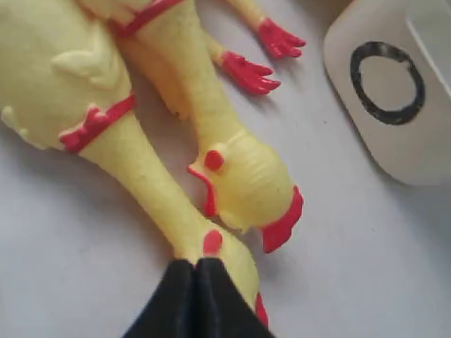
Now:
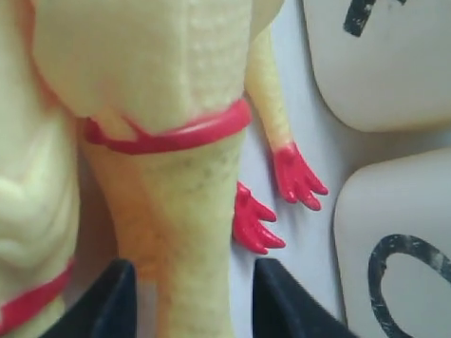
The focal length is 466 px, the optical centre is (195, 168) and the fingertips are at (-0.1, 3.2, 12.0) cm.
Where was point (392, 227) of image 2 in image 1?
[353, 44]
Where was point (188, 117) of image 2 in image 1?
out of view
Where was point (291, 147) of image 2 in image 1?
[266, 21]
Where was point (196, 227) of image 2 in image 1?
[186, 56]
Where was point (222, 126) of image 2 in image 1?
out of view
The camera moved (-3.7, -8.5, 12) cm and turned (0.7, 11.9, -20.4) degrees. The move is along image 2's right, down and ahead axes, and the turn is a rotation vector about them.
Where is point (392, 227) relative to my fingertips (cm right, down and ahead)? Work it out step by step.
Same point in image 1: (353, 44)
Lens distortion: small
With the camera's turn undone = (353, 44) rotated by (-0.7, -11.9, 20.4) degrees = (282, 99)
Shift in y = 99 - 227 = -128 px
Pixels from centre = 99 - 168 = -69 px
Depth = (focal length * move down - pixels from centre * move ahead) / shift = (466 * (-8.5) - (-69) * 12) / (-128) = (-3961 - (-828)) / (-128) = -3133 / (-128) = 24.5 cm
Right of the camera = (x - centre x) * depth / focal length = (392 - 195) * 24.5 / 466 = 10.4 cm
Down from the camera = (y - centre y) * depth / focal length = (227 - 168) * 24.5 / 466 = 3.1 cm
From the fingertips = (right, down, depth) - fingertips = (10.4, 3.1, 24.5) - (-0.1, 3.2, 12.0) = (10.5, -0.1, 12.5) cm
Between the fingers? no
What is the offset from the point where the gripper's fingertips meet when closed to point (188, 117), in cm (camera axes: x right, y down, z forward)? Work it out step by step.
Same point in image 1: out of view, so can't triangulate
Depth: about 11.4 cm
Right of the camera = (x - centre x) * depth / focal length = (188 - 195) * 11.4 / 466 = -0.2 cm
Down from the camera = (y - centre y) * depth / focal length = (117 - 168) * 11.4 / 466 = -1.2 cm
From the fingertips = (right, down, depth) - fingertips = (-0.2, -1.2, 11.4) - (-0.1, 3.2, 12.0) = (-0.1, -4.4, -0.6) cm
Between the fingers? no
